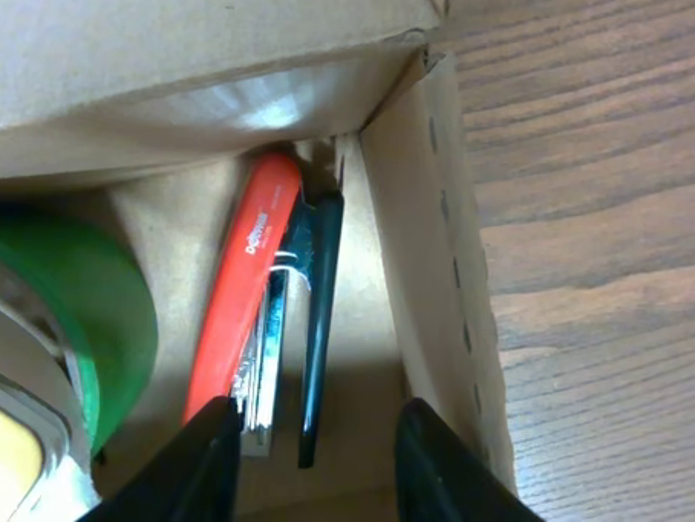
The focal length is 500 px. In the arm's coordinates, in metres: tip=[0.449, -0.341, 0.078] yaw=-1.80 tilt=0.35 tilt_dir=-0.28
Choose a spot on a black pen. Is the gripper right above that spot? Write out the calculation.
Black pen: pixel (319, 323)
Spot straight below the gripper: (307, 328)
Gap right in the image ~ 0.004 m
Gap up in the image ~ 0.002 m
Image right, in the arm's axes = (cos(yaw), sin(yaw)) = (cos(-1.80), sin(-1.80)) = (-0.227, -0.974)
Image up, in the arm's axes = (-sin(yaw), cos(yaw)) = (0.974, -0.227)
Move = gap right * image right + gap up * image up = 0.004 * (-0.227, -0.974) + 0.002 * (0.974, -0.227) = (0.001, -0.004) m
Target = tip + move = (0.449, -0.341) + (0.001, -0.004) = (0.450, -0.345) m
Length of the move = sqrt(0.001**2 + (-0.004)**2) = 0.004 m
Lined up (within 0.02 m)? 0.004 < 0.02, so yes
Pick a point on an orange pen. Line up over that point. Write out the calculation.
Orange pen: pixel (242, 302)
Spot straight below the gripper: (307, 328)
Gap right in the image ~ -0.019 m
Gap up in the image ~ 0.012 m
Image right, in the arm's axes = (cos(yaw), sin(yaw)) = (cos(-1.80), sin(-1.80)) = (-0.227, -0.974)
Image up, in the arm's axes = (-sin(yaw), cos(yaw)) = (0.974, -0.227)
Move = gap right * image right + gap up * image up = -0.019 * (-0.227, -0.974) + 0.012 * (0.974, -0.227) = (0.016, 0.016) m
Target = tip + move = (0.449, -0.341) + (0.016, 0.016) = (0.465, -0.325) m
Length of the move = sqrt(0.016**2 + 0.016**2) = 0.023 m
Lined up to begin with (within 0.02 m)? 0.023 >= 0.02, so no
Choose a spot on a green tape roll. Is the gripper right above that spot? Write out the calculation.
Green tape roll: pixel (104, 302)
Spot straight below the gripper: (307, 328)
Gap right in the image ~ -0.059 m
Gap up in the image ~ 0.012 m
Image right, in the arm's axes = (cos(yaw), sin(yaw)) = (cos(-1.80), sin(-1.80)) = (-0.227, -0.974)
Image up, in the arm's axes = (-sin(yaw), cos(yaw)) = (0.974, -0.227)
Move = gap right * image right + gap up * image up = -0.059 * (-0.227, -0.974) + 0.012 * (0.974, -0.227) = (0.025, 0.055) m
Target = tip + move = (0.449, -0.341) + (0.025, 0.055) = (0.474, -0.286) m
Length of the move = sqrt(0.025**2 + 0.055**2) = 0.060 m
Lined up (within 0.02 m)? 0.060 >= 0.02, so no
